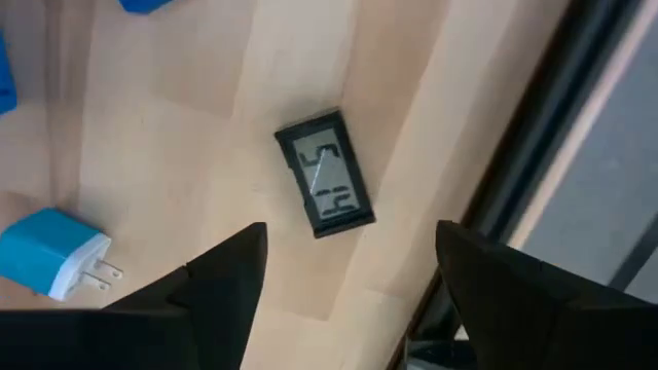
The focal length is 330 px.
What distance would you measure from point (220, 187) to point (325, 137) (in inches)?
2.71

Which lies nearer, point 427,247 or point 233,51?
point 233,51

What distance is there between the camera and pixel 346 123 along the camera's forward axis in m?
0.180

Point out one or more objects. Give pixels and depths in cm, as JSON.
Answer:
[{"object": "light-blue plug adapter", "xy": [50, 252], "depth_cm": 17.2}, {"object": "small black rectangular digital display", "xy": [326, 174], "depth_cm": 17.5}, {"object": "black frame rail", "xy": [535, 145], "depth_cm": 17.2}]

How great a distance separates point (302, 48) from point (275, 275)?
0.442 feet

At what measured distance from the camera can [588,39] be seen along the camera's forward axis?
0.155 m

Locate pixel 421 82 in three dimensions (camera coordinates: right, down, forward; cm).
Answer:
(4.9, -5.2, 17.4)

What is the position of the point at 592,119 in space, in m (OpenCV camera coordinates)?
(0.144, -0.034, 0.180)

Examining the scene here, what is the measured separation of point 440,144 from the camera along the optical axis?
0.606 feet

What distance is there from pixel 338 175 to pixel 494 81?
9.5 centimetres

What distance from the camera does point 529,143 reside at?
0.172 m

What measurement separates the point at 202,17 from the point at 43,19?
76 mm

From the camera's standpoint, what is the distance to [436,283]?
0.210 m

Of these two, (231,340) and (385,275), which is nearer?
(231,340)

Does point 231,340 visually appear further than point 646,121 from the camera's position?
No

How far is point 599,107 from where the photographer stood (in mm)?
179

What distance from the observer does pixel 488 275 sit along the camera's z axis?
3.05 inches

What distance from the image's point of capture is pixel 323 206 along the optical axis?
0.181 m
